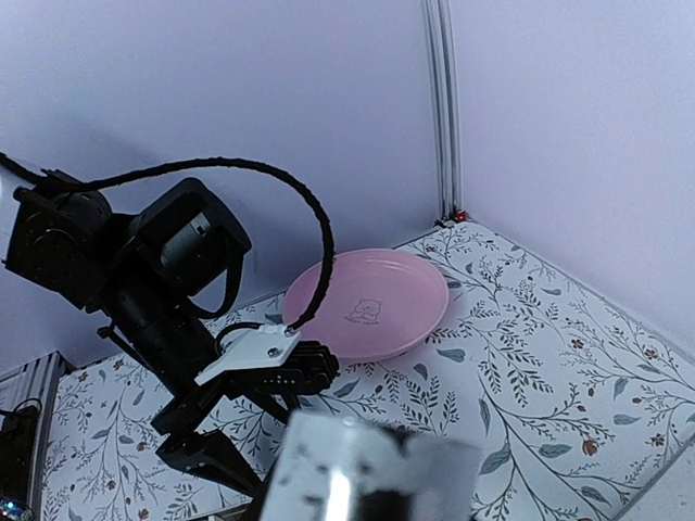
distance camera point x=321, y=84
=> That's 0.473 meters.
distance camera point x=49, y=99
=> That's 0.321 meters.
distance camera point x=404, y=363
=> That's 0.377 meters.
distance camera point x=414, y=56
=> That's 0.510 meters.
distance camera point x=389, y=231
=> That's 0.633 meters.
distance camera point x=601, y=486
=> That's 0.214 meters.
